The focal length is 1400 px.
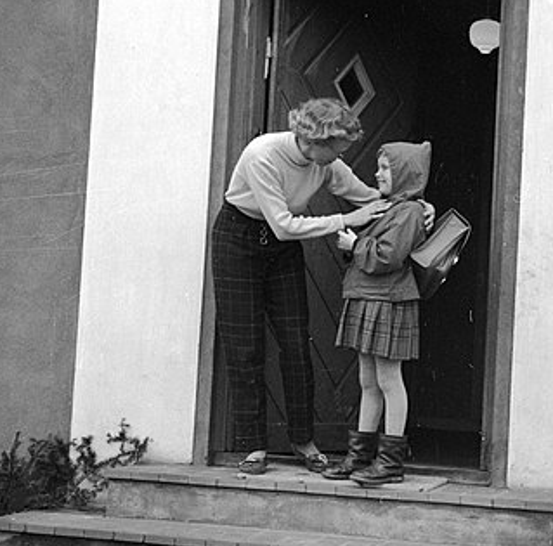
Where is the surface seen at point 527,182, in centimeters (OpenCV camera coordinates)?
(119, -43, 658)

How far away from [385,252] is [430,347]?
426 cm

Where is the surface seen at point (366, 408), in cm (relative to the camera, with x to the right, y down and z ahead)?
(42, 63, 656)

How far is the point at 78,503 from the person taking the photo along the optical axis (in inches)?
275

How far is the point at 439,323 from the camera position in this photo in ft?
34.4

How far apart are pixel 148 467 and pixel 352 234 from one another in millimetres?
1520

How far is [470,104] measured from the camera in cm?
1069

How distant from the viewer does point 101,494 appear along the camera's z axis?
23.2ft

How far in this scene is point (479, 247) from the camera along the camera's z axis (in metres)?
10.8

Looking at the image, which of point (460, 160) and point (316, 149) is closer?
point (316, 149)

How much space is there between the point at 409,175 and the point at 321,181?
1.50ft

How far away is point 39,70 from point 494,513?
332 centimetres

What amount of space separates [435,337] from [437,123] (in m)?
1.63

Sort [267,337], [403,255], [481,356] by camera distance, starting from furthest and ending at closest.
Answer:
[481,356]
[267,337]
[403,255]

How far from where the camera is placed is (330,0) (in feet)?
25.6

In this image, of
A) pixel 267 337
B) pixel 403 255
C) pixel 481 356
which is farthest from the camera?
pixel 481 356

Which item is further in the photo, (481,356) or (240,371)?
(481,356)

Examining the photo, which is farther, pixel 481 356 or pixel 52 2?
pixel 481 356

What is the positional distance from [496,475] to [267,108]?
222 cm

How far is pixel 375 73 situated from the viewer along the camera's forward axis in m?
8.42

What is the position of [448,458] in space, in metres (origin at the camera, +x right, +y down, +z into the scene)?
(1.05, 1.13, 8.54)

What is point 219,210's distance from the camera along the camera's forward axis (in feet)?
22.9

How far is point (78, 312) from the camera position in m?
7.22
